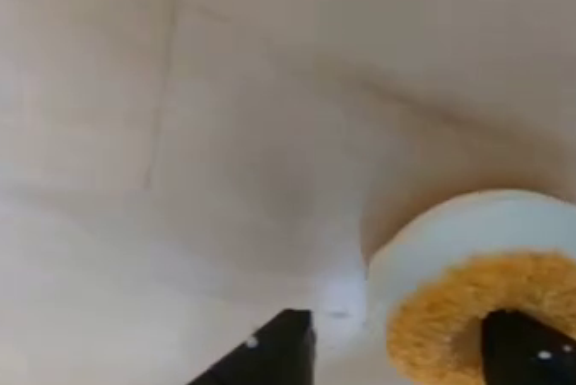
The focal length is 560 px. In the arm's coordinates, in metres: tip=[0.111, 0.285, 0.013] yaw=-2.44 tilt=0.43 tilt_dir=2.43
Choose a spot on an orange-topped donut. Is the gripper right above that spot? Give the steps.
Orange-topped donut: pixel (499, 300)
Going straight down, the gripper lands at: (400, 324)
Error right in the image ≈ 0.017 m
Error up in the image ≈ 0.011 m
Image right, in the arm's axes = (cos(yaw), sin(yaw)) = (cos(-2.44), sin(-2.44)) = (-0.764, -0.645)
Image up, in the arm's axes = (-sin(yaw), cos(yaw)) = (0.645, -0.764)
Move = error right × image right + error up × image up = 0.017 × (-0.764, -0.645) + 0.011 × (0.645, -0.764) = (-0.006, -0.019) m
Target = tip + move = (0.111, 0.285) + (-0.006, -0.019) = (0.105, 0.266) m
Length of the move = √((-0.006)² + (-0.019)²) = 0.01992 m
Lined up (within 0.02 m)? 0.01992 < 0.02, so yes
